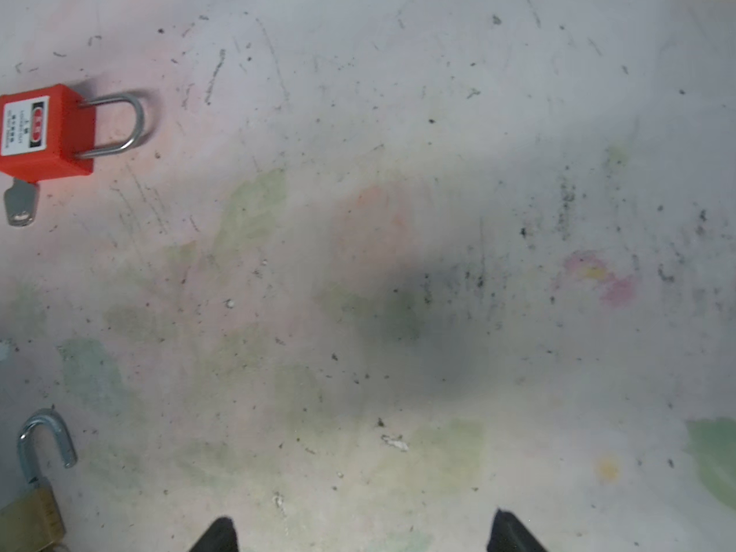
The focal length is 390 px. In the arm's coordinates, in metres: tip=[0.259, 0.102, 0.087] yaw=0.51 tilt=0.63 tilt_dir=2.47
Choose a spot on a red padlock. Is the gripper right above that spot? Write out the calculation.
Red padlock: at (46, 146)
Where the gripper would land: (403, 458)
Error right in the picture ≈ -0.177 m
Error up in the picture ≈ 0.141 m
Picture right, in the arm's axes = (cos(yaw), sin(yaw)) = (cos(0.51), sin(0.51)) = (0.873, 0.488)
Picture up, in the arm's axes = (-sin(yaw), cos(yaw)) = (-0.488, 0.873)
Move = error right × picture right + error up × picture up = -0.177 × (0.873, 0.488) + 0.141 × (-0.488, 0.873) = (-0.223, 0.037) m
New position = tip + move = (0.259, 0.102) + (-0.223, 0.037) = (0.036, 0.139) m
Length of the move = √((-0.223)² + 0.037²) = 0.226 m
Lined up (within 0.02 m)? 0.226 ≥ 0.02, so no
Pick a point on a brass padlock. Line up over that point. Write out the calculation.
Brass padlock: at (26, 526)
Where the gripper would land: (403, 458)
Error right in the picture ≈ -0.191 m
Error up in the picture ≈ -0.039 m
Picture right, in the arm's axes = (cos(yaw), sin(yaw)) = (cos(0.51), sin(0.51)) = (0.873, 0.488)
Picture up, in the arm's axes = (-sin(yaw), cos(yaw)) = (-0.488, 0.873)
Move = error right × picture right + error up × picture up = -0.191 × (0.873, 0.488) + (-0.039) × (-0.488, 0.873) = (-0.148, -0.127) m
New position = tip + move = (0.259, 0.102) + (-0.148, -0.127) = (0.111, -0.025) m
Length of the move = √((-0.148)² + (-0.127)²) = 0.195 m
Lined up to begin with (within 0.02 m)? 0.195 ≥ 0.02, so no
